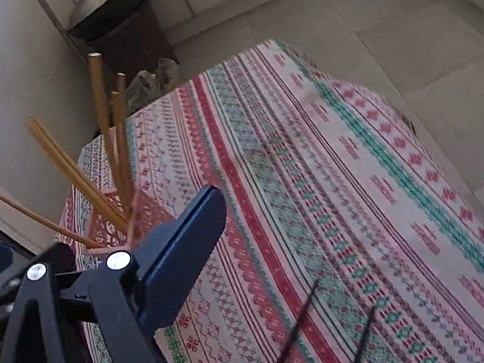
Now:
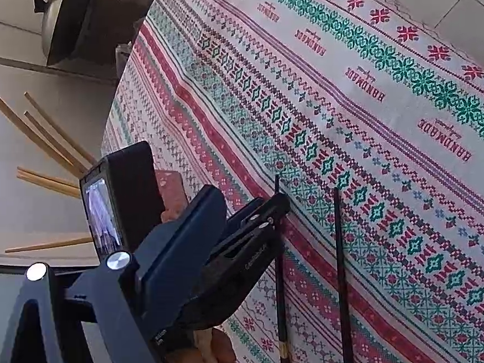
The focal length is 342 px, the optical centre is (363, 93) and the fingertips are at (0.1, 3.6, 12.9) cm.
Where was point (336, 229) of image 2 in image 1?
[361, 338]
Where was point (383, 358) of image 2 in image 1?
out of view
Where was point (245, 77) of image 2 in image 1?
[308, 189]
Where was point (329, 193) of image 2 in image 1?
[364, 309]
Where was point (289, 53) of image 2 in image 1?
[360, 189]
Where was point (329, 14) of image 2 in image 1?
[407, 175]
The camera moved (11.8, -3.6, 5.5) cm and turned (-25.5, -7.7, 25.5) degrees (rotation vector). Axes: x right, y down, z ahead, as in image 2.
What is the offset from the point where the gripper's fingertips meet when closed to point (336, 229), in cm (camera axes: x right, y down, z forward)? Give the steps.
In image 1: (361, 338)
Lens distortion: too large to triangulate
Depth by eye ≈ 23.6 cm
Right of the camera ≈ -2.0 cm
Down from the camera ≈ 9.9 cm
Offset = (right, down, depth) - fingertips = (-2.0, 9.9, 23.6) - (0.1, 3.6, 12.9) = (-2.1, 6.3, 10.7) cm
Would closing now pinch that exact spot? no
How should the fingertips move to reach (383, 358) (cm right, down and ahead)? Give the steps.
In image 1: out of view, so can't triangulate
Depth by eye ≈ 19.7 cm
Right of the camera ≈ 1.5 cm
Down from the camera ≈ 19.7 cm
Offset = (right, down, depth) - fingertips = (1.5, 19.7, 19.7) - (0.1, 3.6, 12.9) = (1.4, 16.1, 6.8) cm
Would closing now pinch that exact spot? no
